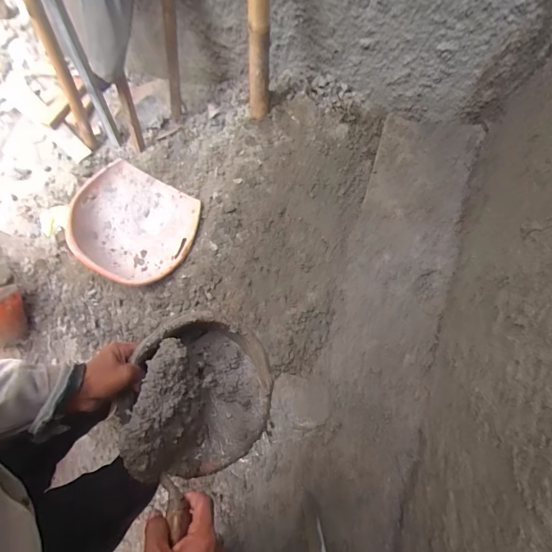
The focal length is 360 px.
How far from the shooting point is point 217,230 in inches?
49.24

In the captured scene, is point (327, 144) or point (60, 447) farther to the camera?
point (327, 144)

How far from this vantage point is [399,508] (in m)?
1.081

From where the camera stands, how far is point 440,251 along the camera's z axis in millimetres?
1288

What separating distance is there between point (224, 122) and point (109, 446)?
3.983 feet

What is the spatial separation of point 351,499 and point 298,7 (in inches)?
60.55

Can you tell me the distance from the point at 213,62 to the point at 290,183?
0.582 metres

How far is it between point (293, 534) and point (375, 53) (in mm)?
1542

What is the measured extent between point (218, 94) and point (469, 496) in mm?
1611

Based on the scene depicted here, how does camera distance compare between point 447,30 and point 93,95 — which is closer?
point 447,30

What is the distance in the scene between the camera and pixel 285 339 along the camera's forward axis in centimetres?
121.5

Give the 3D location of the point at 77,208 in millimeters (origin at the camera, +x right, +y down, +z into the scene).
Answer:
(-709, -241, 1291)

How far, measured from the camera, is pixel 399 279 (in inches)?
50.78

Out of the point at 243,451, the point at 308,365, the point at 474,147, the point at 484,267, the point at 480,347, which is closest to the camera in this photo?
the point at 243,451

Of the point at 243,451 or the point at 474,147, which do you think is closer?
the point at 243,451

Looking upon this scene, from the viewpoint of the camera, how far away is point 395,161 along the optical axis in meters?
1.398

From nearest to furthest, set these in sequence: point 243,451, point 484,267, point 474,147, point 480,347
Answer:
point 243,451
point 480,347
point 484,267
point 474,147

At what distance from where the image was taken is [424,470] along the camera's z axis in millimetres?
1002

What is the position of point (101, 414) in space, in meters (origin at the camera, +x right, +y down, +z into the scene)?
(-0.500, 0.398, 1.039)

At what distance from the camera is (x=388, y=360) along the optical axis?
4.031ft

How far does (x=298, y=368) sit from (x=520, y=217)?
78.2cm

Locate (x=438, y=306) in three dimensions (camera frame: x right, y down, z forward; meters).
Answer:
(0.556, 0.106, 1.238)

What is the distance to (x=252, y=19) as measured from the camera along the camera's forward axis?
1.029 metres
